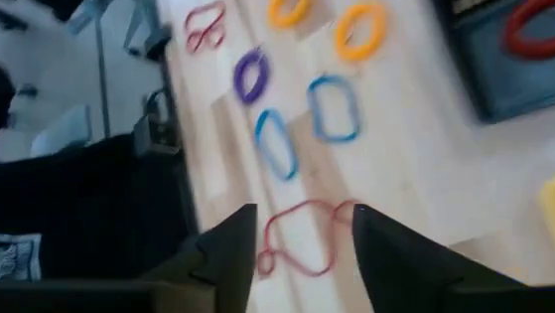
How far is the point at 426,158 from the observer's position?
248 millimetres

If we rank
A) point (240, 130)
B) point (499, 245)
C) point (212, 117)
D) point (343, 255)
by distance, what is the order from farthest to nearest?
1. point (212, 117)
2. point (240, 130)
3. point (343, 255)
4. point (499, 245)

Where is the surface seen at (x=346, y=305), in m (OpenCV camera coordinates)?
(0.056, 0.123, 0.263)

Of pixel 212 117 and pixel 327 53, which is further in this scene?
pixel 212 117

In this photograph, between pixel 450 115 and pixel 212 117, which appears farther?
pixel 212 117

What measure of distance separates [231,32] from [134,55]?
6.500ft

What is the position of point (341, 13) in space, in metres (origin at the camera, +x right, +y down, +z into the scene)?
(0.061, -0.137, 0.311)

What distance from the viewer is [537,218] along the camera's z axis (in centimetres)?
20.6

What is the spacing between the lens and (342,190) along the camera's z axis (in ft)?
0.925

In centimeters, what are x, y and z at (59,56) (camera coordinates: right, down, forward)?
(-194.4, -89.1, 283.4)

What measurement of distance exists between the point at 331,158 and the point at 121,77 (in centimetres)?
225.3

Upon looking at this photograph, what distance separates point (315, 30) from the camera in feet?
1.066

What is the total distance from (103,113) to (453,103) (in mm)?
2423

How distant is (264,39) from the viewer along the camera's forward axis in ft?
1.185

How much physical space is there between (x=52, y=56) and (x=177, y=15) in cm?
320.3

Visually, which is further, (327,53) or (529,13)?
(327,53)

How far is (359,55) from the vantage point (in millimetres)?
289

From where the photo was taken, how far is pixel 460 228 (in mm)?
228

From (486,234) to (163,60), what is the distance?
1.434ft

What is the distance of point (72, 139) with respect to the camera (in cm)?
72.6

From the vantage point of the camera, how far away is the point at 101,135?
2.206 metres

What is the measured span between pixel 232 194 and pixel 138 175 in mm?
159

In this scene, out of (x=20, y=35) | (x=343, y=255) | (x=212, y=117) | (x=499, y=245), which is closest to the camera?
(x=499, y=245)
